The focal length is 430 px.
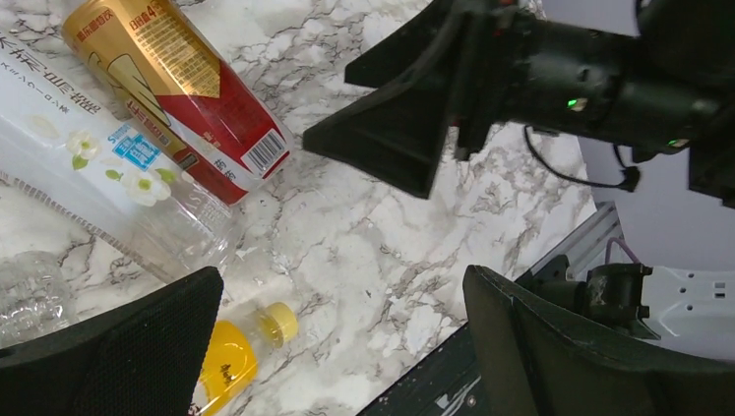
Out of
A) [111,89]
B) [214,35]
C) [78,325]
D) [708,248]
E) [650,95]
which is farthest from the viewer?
[708,248]

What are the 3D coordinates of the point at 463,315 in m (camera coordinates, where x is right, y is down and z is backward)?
(0.110, 0.123, -0.486)

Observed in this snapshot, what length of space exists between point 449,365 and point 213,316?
37.7 centimetres

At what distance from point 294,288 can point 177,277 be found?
11.8cm

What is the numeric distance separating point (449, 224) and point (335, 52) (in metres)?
0.223

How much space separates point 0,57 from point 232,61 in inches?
6.43

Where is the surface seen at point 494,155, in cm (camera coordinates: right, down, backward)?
(16.6, -6.8, -56.3)

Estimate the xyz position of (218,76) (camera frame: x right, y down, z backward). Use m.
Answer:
(-0.093, -0.082, -0.266)

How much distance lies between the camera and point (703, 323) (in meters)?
0.410

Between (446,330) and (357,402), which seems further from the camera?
(446,330)

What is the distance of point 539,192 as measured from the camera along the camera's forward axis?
2.051 ft

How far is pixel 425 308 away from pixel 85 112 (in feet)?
1.135

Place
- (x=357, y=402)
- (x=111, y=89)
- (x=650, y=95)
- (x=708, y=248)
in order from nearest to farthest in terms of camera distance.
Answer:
1. (x=650, y=95)
2. (x=111, y=89)
3. (x=357, y=402)
4. (x=708, y=248)

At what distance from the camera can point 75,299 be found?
0.845 feet

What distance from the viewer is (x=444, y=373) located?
45.6cm

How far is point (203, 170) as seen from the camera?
0.271 meters

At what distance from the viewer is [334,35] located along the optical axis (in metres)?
0.414

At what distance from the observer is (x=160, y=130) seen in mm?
264

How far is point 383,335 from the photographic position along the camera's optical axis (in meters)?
0.408

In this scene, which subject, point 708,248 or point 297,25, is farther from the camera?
point 708,248

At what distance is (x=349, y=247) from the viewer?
0.396 meters

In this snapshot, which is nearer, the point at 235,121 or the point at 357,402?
the point at 235,121

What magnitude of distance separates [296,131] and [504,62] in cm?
21.4
